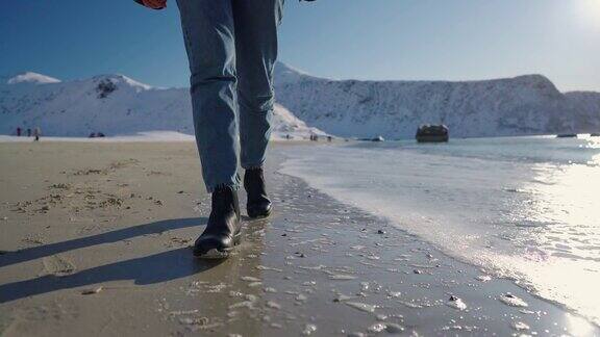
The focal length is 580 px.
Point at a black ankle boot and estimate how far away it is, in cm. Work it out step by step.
Pixel: (220, 226)
Edge pixels: (210, 258), (231, 188)
Span in the image = sqrt((231 - 210)**2 + (258 - 188)**2) = 73 px
Physical span ~ 20.9 cm
Distance = focal length * physical span / span in the image = 580 * 20.9 / 73 = 166.1 cm
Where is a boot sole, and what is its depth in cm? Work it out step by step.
Pixel: (220, 252)
Edge pixels: (198, 258), (241, 240)
Span in the image = sqrt((241 - 198)**2 + (258 - 240)**2) = 47 px
Physical span ~ 12.4 cm
Distance = focal length * physical span / span in the image = 580 * 12.4 / 47 = 153.0 cm
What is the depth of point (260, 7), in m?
2.115
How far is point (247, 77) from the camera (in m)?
2.267
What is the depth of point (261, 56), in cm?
220.5
